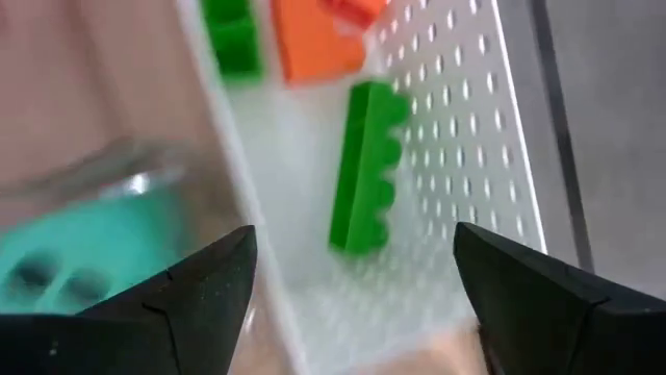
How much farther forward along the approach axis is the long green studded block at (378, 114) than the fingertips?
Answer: about 5.9 in
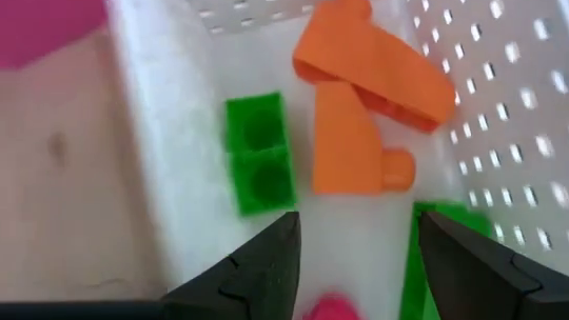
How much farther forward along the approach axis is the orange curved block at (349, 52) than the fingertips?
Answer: about 4.5 in
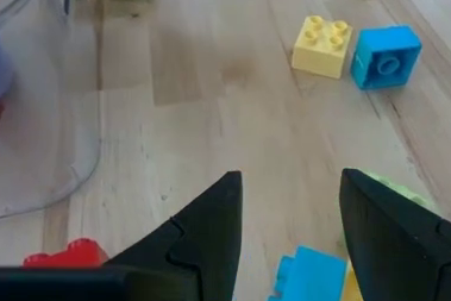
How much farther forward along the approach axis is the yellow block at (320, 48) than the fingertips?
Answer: about 5.6 in
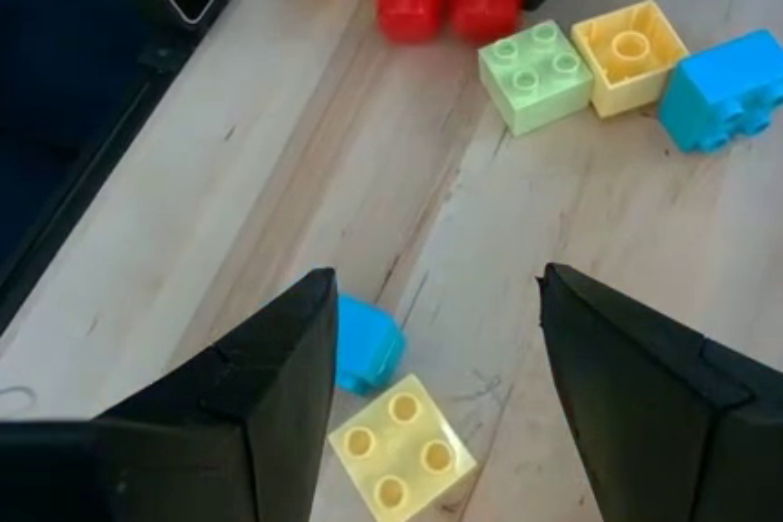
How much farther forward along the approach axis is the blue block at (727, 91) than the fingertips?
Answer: about 3.6 in
